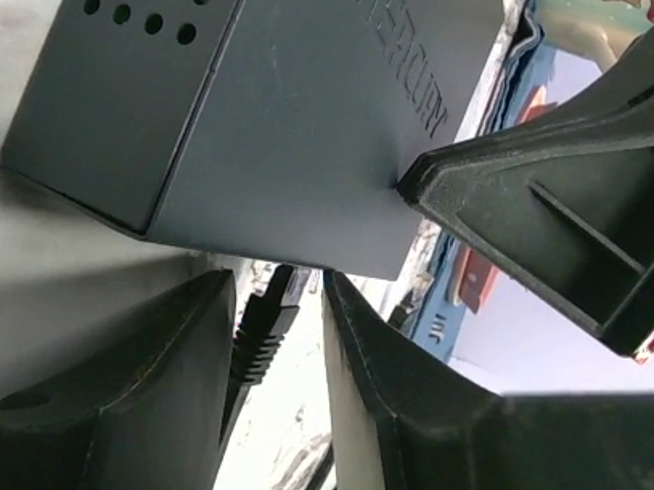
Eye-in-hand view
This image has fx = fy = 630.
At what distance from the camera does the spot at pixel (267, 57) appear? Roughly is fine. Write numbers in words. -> seventy-nine millimetres
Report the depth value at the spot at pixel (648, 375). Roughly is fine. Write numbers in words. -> seven hundred twenty-three millimetres
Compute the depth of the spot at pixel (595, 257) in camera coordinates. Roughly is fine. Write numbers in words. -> one hundred ninety-nine millimetres
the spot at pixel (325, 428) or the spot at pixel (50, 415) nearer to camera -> the spot at pixel (50, 415)
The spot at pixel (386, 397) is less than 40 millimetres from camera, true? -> no
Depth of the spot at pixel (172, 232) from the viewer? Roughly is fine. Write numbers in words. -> seventy-five millimetres
